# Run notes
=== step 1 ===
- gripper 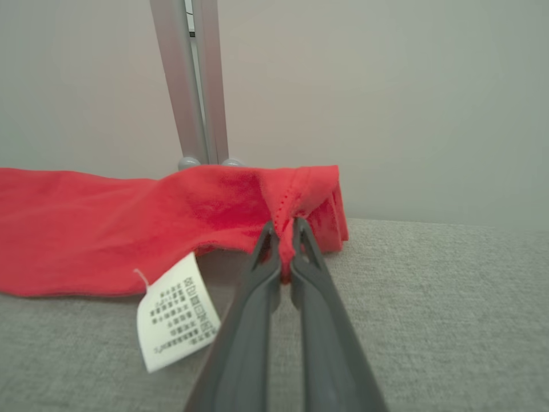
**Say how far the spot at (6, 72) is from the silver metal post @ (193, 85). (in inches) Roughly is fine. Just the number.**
11

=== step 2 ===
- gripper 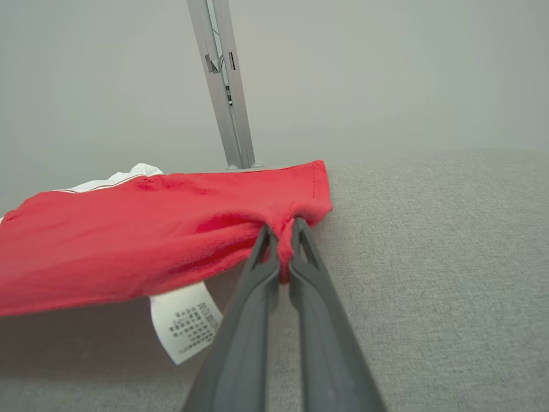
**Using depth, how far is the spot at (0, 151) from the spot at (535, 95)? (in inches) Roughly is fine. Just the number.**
54

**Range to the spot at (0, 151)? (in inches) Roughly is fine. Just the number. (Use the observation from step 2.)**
30

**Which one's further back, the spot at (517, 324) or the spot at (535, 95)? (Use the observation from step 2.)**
spot at (535, 95)

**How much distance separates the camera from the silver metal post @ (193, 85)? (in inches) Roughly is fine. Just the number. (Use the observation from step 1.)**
15

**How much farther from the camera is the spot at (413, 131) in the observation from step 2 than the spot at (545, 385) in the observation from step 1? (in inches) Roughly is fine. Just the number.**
22

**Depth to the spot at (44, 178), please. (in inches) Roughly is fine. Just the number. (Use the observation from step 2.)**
32

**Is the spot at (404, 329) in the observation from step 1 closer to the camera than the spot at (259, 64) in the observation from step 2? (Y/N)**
Y.

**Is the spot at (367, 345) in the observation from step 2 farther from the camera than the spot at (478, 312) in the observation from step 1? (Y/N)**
Y.

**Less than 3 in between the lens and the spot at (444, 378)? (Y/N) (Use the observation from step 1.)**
N.

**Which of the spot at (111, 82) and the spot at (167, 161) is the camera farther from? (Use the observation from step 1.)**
spot at (167, 161)

